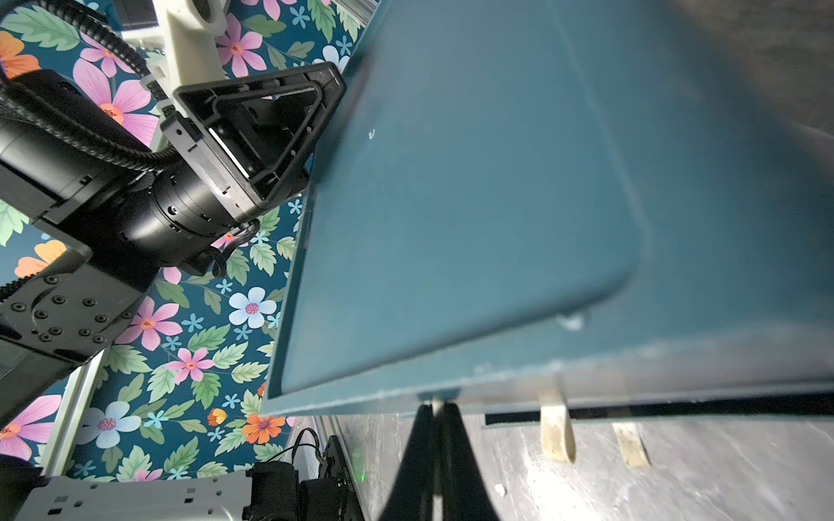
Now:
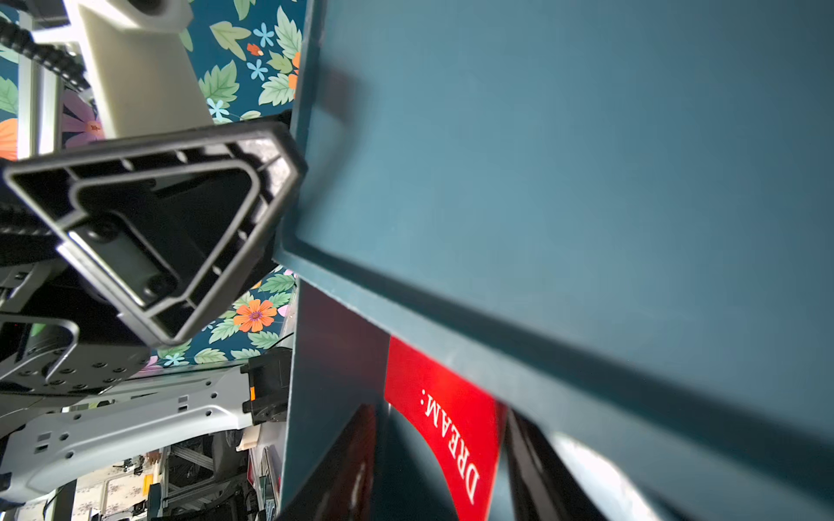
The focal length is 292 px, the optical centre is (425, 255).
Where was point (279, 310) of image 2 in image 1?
[287, 420]
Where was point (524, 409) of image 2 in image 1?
moved
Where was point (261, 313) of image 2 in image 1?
[270, 422]
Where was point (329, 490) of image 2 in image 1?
on the gripper
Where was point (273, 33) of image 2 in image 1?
hidden
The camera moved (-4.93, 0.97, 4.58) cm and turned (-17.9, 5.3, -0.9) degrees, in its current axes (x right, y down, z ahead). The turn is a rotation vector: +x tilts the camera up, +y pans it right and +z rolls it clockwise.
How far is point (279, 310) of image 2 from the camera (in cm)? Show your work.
Match in image 1: (287, 420)
Lens distortion: small, but non-square pixels can throw off triangulation
Depth ≈ 76.5 cm
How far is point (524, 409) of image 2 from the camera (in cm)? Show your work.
Match in image 1: it moved, so can't triangulate
Depth ≈ 5.4 cm
